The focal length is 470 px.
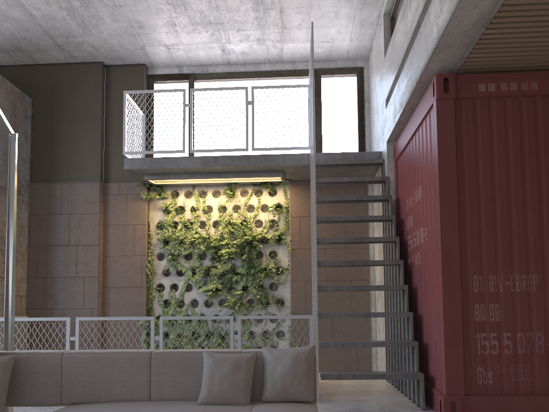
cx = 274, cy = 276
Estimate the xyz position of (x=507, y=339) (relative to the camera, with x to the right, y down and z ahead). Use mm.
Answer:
(2046, 551, 4120)

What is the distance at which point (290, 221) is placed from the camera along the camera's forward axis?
24.1 ft

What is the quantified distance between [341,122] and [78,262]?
15.6 feet

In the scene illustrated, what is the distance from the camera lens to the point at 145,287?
748 centimetres

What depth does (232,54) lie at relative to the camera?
24.6ft

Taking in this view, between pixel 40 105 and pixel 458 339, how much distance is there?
7276 mm

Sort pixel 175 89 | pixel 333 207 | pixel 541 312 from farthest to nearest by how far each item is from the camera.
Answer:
pixel 333 207
pixel 175 89
pixel 541 312

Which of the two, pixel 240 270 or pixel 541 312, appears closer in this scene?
pixel 541 312

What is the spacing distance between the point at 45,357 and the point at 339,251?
4.89m

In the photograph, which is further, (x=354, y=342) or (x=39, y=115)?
(x=39, y=115)

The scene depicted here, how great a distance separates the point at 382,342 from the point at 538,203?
1901 mm

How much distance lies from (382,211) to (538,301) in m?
2.72

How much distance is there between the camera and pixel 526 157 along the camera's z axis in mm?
4221

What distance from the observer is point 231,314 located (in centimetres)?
750

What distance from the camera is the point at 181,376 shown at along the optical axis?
3178 millimetres

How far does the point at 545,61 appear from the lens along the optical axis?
13.7 ft

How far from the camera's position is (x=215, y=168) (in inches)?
265

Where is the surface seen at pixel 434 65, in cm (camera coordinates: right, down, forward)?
(144, -190, 423)

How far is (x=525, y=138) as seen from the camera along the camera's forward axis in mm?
4235

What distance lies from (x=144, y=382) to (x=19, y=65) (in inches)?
275

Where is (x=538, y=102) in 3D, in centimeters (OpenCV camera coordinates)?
(238, -157, 425)

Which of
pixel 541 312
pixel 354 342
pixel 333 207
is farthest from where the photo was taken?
pixel 333 207
